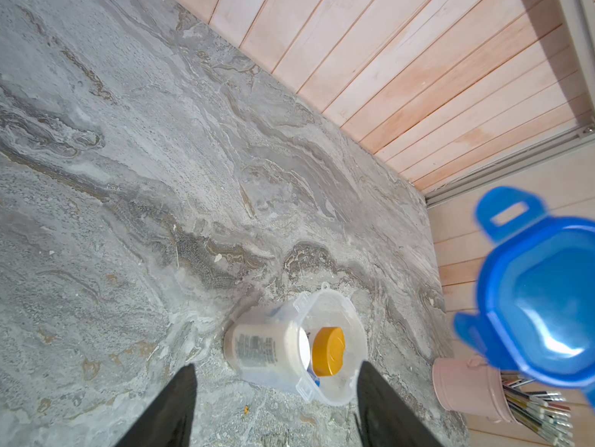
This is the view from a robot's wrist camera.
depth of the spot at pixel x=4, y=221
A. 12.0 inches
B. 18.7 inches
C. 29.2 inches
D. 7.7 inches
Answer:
D.
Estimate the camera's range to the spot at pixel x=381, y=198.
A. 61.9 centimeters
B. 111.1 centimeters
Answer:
A.
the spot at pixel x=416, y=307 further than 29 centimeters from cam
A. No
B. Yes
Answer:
B.
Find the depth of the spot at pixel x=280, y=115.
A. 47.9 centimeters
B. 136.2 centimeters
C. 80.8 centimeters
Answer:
A.
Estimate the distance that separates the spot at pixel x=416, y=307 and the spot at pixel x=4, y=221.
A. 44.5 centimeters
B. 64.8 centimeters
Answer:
B.
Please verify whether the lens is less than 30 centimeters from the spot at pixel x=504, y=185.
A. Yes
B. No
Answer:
B.
